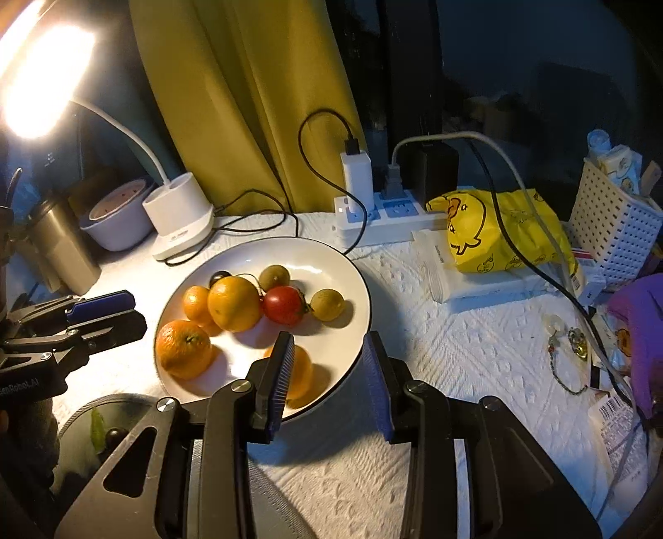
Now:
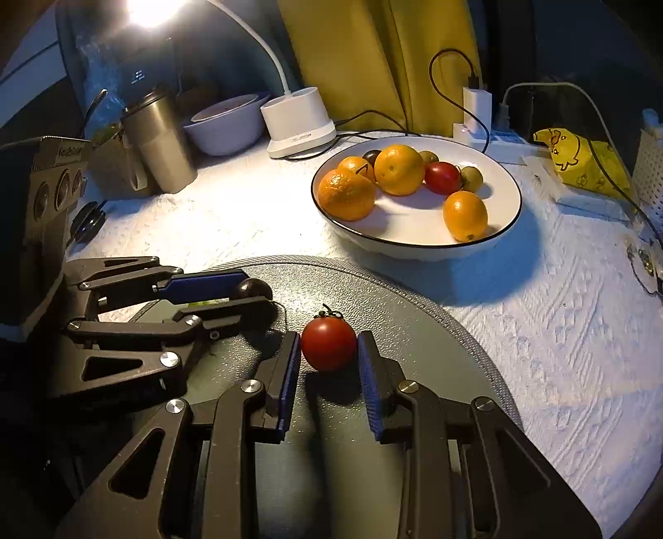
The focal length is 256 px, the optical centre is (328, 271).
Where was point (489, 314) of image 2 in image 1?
[308, 476]
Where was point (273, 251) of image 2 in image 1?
[140, 387]
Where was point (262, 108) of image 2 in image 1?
[144, 204]
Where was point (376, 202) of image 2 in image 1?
[217, 343]
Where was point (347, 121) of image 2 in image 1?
[229, 204]
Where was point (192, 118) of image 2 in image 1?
[89, 215]
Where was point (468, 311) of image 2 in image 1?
[286, 471]
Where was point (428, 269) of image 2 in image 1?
hidden
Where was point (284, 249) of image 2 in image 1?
[147, 387]
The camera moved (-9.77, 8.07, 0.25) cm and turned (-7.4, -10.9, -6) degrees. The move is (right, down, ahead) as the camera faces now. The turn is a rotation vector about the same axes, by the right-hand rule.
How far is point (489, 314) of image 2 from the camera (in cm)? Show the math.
In image 1: (308, 476)
Lens distortion: too large to triangulate
Estimated depth ≈ 13.2 cm
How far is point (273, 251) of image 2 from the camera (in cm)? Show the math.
In image 1: (140, 387)
Lens distortion: too large to triangulate
Estimated depth ≈ 20.4 cm
